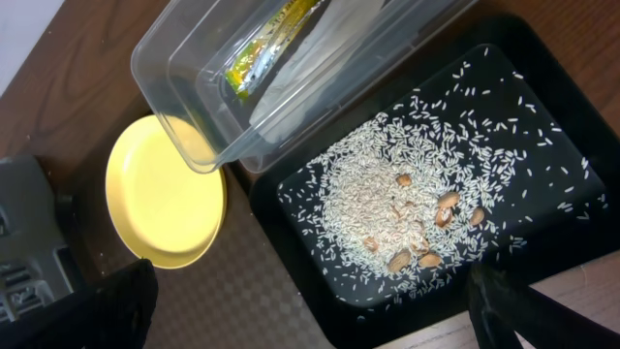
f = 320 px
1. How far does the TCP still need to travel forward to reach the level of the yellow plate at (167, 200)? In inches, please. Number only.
10.7
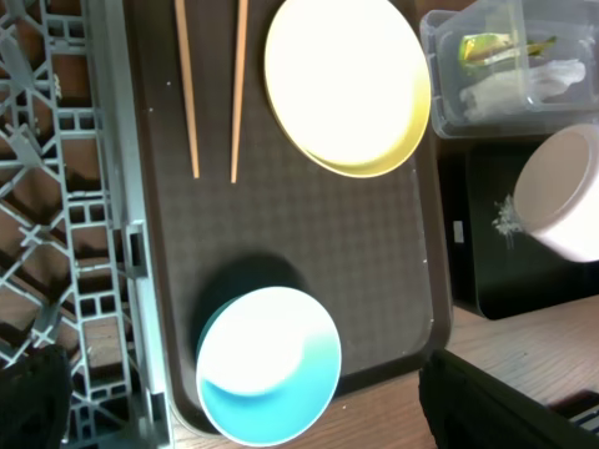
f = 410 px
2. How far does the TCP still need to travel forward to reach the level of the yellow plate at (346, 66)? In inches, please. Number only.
13.8
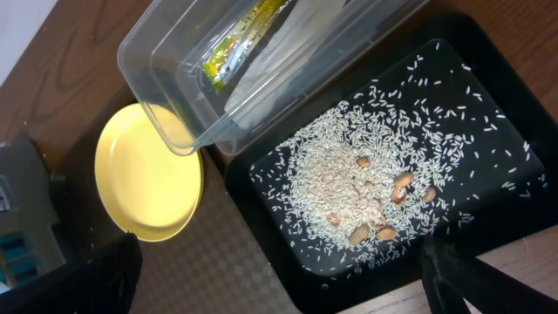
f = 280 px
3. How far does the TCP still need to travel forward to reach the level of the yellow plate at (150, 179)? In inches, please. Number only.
10.8
